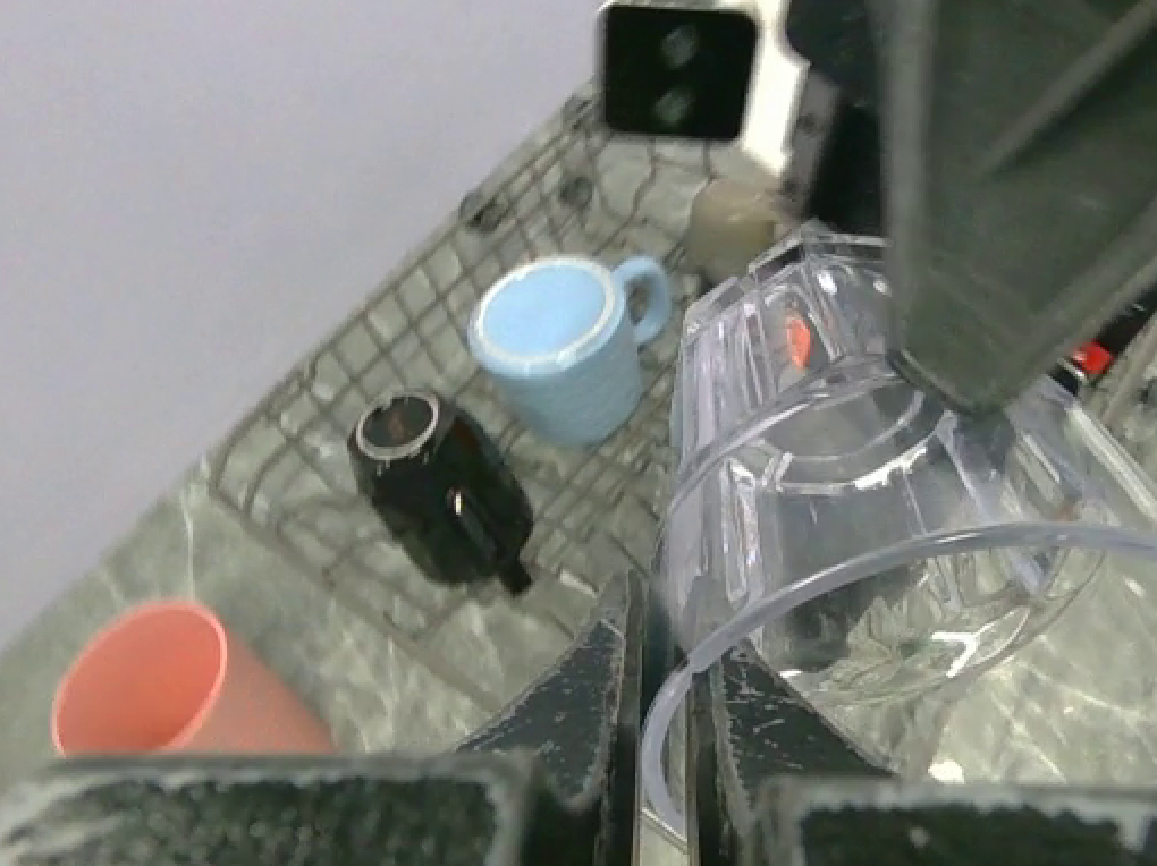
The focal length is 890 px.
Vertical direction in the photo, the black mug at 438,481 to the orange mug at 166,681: down.
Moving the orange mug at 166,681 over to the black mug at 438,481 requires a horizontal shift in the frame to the right.
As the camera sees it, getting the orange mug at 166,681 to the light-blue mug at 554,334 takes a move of 7.6 inches right, 7.7 inches up and 3.1 inches forward.
